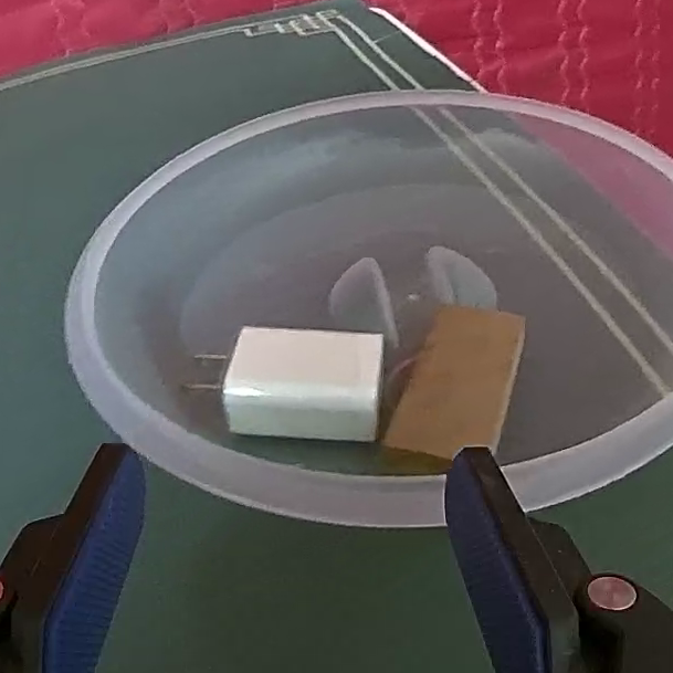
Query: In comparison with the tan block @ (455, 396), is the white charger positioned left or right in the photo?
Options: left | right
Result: left
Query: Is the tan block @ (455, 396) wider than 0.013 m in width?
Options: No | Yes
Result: Yes
